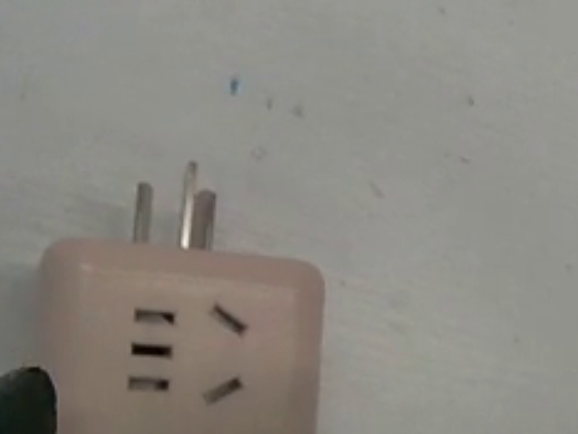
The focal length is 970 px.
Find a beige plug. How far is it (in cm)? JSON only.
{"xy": [179, 390], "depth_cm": 18.2}
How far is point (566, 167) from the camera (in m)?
0.290
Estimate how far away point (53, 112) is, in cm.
23.6
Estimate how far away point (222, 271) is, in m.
0.190
